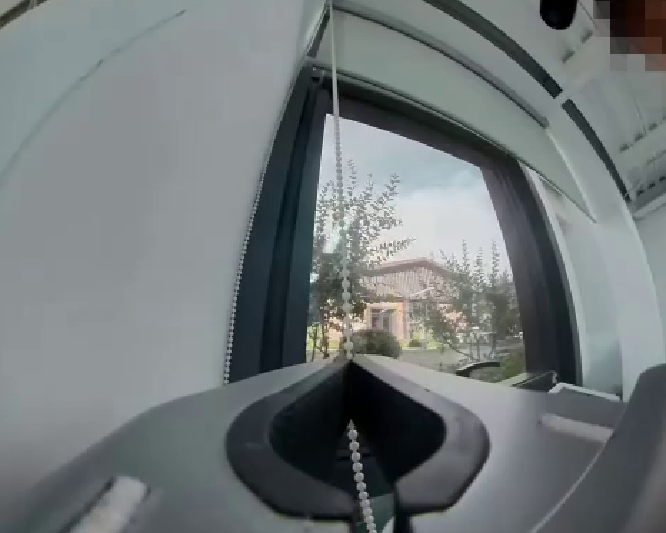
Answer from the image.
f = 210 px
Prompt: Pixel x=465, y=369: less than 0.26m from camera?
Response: no

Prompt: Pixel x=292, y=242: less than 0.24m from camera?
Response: no

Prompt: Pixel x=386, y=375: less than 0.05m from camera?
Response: no

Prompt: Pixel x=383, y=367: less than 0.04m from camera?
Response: no

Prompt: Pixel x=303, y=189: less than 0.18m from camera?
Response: no

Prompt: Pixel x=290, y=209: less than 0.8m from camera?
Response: yes

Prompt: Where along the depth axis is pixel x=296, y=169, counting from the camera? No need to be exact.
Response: 0.34m

